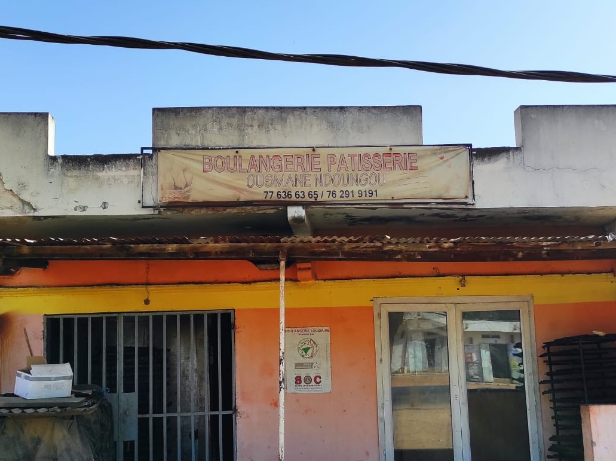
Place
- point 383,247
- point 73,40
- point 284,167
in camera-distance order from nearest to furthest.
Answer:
point 73,40 → point 383,247 → point 284,167

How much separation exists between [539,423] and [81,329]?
531 centimetres

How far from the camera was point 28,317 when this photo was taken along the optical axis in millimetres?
7496

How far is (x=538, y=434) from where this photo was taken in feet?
23.9

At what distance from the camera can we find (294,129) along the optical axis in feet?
23.7

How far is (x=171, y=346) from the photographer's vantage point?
759cm

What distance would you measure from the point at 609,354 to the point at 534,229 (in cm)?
161

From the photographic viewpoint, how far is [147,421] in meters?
7.28

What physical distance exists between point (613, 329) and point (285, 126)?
4.40 meters

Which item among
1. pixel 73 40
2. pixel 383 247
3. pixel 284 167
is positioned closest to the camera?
pixel 73 40

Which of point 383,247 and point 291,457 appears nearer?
point 383,247

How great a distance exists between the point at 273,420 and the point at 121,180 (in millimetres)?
3066

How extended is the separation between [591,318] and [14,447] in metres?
6.27

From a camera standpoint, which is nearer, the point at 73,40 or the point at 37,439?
the point at 73,40

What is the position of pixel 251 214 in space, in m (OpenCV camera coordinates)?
(-0.58, -0.16, 6.91)

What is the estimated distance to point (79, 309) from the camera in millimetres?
7549

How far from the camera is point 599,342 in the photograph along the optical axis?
7.05 metres

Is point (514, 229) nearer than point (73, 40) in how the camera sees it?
No

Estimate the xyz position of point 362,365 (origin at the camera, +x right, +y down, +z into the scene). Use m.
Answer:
(0.61, 1.52, 7.41)

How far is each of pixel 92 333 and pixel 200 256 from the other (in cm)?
247

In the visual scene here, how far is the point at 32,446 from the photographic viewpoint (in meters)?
6.00

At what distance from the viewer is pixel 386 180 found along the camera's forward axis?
22.8ft

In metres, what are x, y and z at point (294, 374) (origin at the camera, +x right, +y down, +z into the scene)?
(-0.15, 1.62, 7.38)
